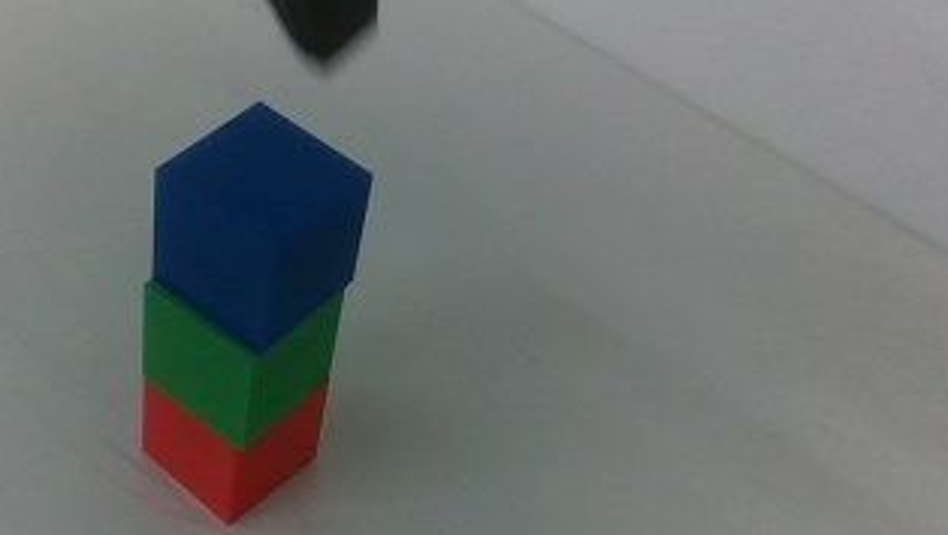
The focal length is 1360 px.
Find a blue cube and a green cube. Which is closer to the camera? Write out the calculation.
Blue cube: pixel (264, 194), depth ≈ 41.5 cm
Green cube: pixel (237, 385), depth ≈ 46.3 cm
Depths: 41.5 < 46.3
Answer: blue cube
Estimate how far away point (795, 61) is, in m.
0.689
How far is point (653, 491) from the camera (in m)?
0.556
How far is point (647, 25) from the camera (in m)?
0.739
